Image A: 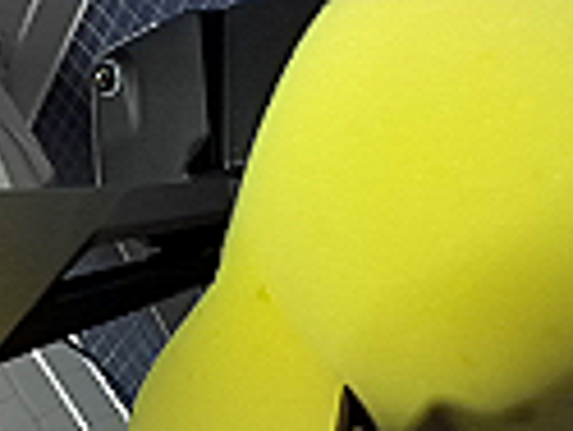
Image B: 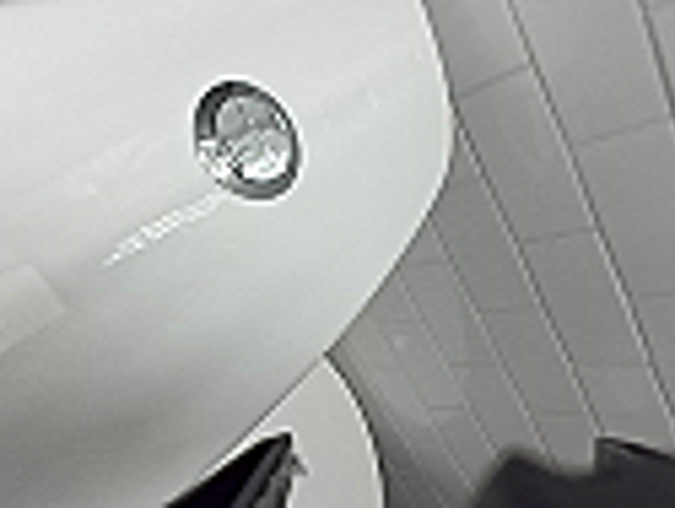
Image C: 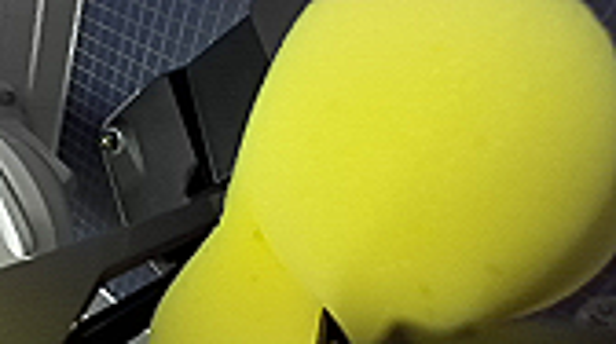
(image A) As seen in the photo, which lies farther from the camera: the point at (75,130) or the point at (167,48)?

the point at (75,130)

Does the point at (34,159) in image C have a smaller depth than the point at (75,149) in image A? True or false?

true

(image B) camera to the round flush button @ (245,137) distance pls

23.4 centimetres

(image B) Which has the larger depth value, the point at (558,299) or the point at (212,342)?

the point at (558,299)

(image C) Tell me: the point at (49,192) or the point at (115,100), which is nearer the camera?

the point at (49,192)

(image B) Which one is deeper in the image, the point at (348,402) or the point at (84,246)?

the point at (348,402)

